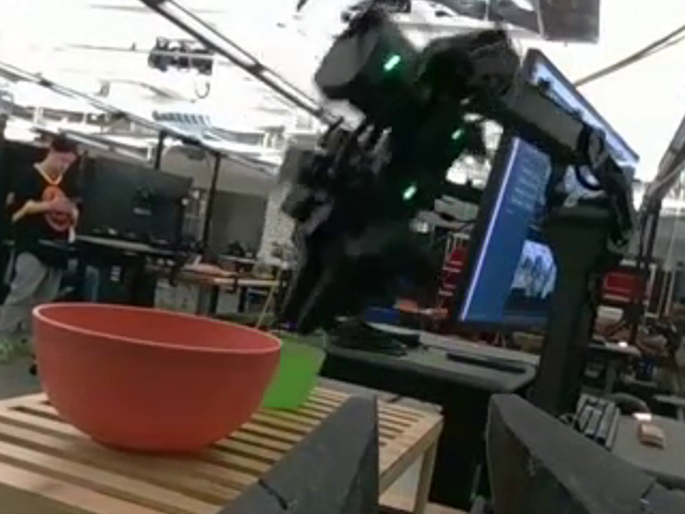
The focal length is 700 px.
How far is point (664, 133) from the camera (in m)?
4.446
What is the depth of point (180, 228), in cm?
497.2
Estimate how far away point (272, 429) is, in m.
0.503
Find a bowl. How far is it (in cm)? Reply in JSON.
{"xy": [155, 373], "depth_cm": 36.0}
